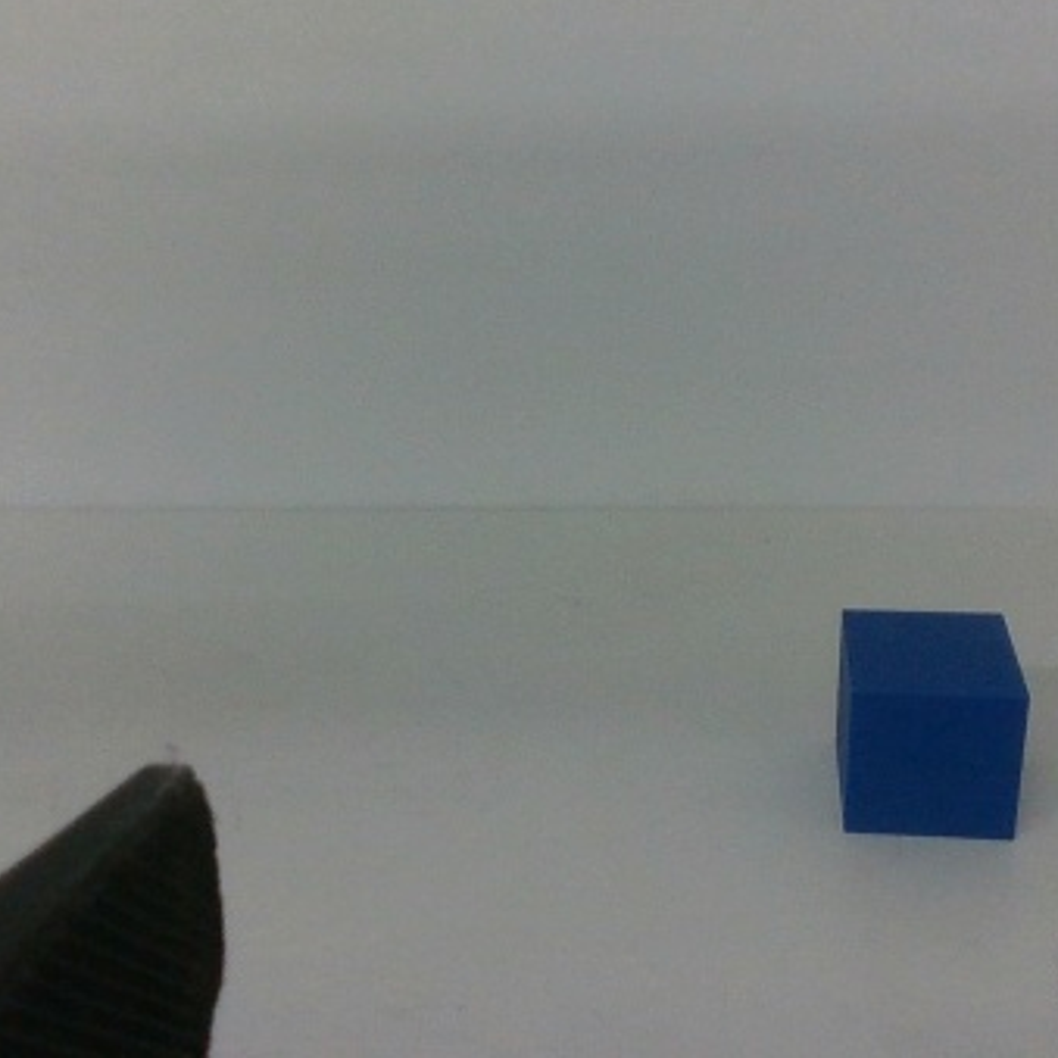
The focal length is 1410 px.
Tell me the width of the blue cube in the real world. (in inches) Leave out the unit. 2.1
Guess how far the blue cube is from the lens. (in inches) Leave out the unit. 16.1
